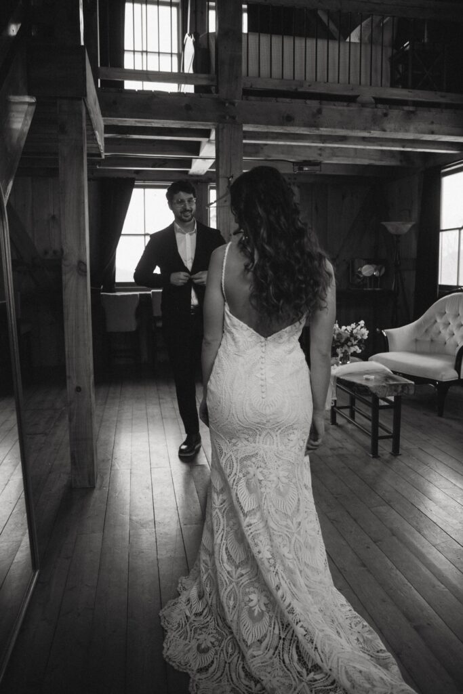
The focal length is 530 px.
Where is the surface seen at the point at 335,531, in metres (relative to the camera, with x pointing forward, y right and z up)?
(2.83, 0.55, -0.97)

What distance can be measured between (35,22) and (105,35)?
394 centimetres

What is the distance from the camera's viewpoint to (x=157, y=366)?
318 inches

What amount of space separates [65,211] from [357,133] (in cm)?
374

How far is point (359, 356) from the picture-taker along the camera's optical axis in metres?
8.16

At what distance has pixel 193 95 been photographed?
5.09 metres

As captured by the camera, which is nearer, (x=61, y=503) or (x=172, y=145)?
(x=61, y=503)

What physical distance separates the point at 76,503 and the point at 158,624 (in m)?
1.29

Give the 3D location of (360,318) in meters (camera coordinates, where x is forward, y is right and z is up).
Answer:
(9.08, 2.19, 0.48)

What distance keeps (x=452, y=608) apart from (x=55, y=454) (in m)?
2.99

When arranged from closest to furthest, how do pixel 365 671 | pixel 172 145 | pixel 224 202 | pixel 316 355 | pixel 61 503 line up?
pixel 365 671 < pixel 316 355 < pixel 61 503 < pixel 224 202 < pixel 172 145

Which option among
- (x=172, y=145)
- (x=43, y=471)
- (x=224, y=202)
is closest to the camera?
(x=43, y=471)

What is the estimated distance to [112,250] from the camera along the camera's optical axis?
323 inches

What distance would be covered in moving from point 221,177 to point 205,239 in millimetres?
1474

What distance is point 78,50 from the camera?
3.01 m

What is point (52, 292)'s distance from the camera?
7867 millimetres

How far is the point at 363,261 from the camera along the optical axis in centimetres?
907

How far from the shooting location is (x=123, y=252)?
8734 millimetres

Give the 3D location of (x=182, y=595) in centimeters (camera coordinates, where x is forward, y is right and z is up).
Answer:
(215, -20, -100)

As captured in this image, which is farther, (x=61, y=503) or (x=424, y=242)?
(x=424, y=242)

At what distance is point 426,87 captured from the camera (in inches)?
282

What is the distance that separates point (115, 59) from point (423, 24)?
170 inches

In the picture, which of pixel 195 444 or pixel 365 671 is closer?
pixel 365 671
